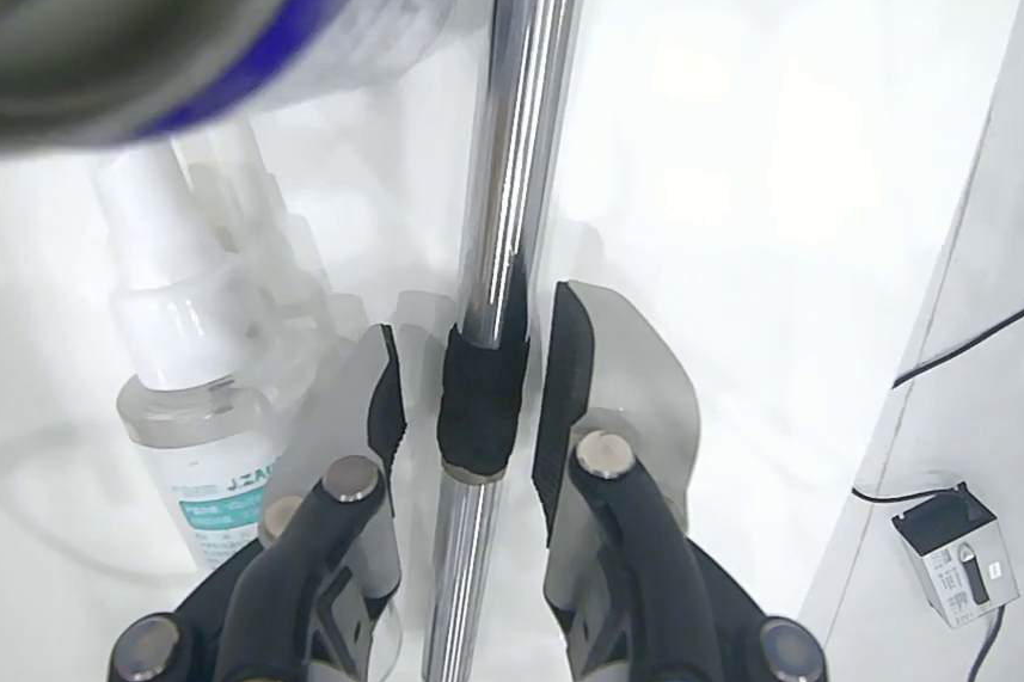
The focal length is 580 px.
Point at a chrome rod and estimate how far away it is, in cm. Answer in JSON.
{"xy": [529, 30], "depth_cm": 9.9}
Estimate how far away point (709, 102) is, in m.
0.116
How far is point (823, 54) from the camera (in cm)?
11.2
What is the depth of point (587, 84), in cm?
11.5
